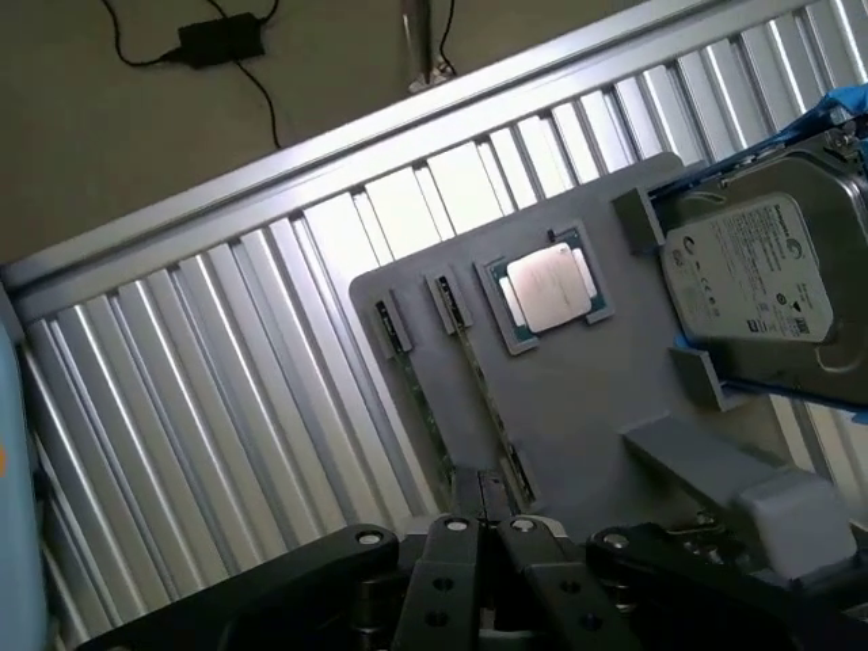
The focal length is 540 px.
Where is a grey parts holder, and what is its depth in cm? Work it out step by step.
Pixel: (592, 380)
Endpoints: (411, 439), (677, 334)
Apparent span = sqrt((677 - 411)^2 + (439 - 334)^2) = 286 px
Actual span: about 16.8 cm
Depth = focal length * actual span / apparent span = 540 * 16.8 / 286 = 31.7 cm
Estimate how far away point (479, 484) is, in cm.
14.2
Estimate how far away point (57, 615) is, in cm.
32.5
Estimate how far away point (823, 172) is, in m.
0.17
